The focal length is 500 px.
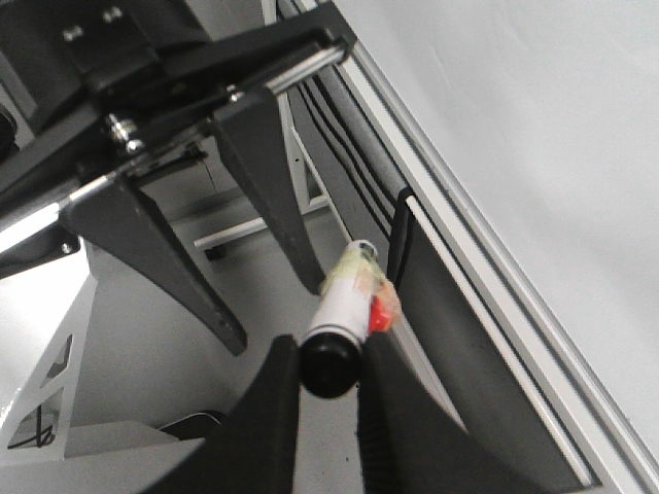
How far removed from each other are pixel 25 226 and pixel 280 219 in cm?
7.8

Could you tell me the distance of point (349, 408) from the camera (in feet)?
3.796

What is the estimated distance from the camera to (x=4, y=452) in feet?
1.615

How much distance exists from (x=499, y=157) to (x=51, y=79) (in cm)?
26.4

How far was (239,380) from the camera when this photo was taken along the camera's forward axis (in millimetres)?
1199

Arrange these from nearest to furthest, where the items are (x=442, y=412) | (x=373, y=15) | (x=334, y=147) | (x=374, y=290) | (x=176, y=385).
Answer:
(x=442, y=412) → (x=374, y=290) → (x=373, y=15) → (x=334, y=147) → (x=176, y=385)

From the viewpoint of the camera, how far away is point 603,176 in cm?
24.9

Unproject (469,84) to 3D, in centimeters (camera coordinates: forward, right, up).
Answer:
(33.4, 8.9, 10.0)

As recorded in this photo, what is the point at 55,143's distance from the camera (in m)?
0.150

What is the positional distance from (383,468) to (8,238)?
0.444 ft

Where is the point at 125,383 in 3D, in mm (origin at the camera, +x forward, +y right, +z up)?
(1203, -494, -348)

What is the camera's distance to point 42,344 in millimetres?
472

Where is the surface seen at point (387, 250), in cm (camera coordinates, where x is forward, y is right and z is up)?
(65.9, 7.1, -1.9)

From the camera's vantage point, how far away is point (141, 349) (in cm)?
124.5

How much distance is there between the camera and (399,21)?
0.396 meters

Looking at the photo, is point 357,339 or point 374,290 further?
point 374,290

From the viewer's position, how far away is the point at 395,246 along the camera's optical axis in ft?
2.104

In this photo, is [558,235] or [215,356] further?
[215,356]

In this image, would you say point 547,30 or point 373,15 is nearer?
point 547,30

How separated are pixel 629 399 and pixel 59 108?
32.2 centimetres

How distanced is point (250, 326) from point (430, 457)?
4.059 ft

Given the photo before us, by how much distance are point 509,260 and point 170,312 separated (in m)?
1.090

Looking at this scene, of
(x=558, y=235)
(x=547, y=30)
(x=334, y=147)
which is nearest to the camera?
(x=547, y=30)
